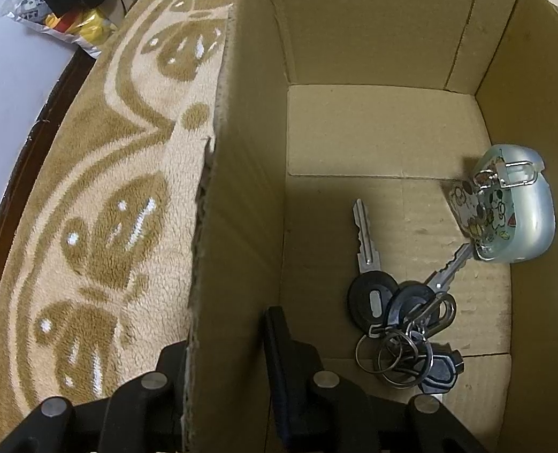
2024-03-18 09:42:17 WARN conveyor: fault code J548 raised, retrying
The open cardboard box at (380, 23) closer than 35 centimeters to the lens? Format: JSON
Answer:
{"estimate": true}
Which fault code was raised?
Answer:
The fault code raised was J548.
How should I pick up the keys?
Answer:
Grip them by a metal ring.
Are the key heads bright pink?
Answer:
No, the key heads are black.
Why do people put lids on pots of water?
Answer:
To make it boil faster.
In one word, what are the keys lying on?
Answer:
Cardboard
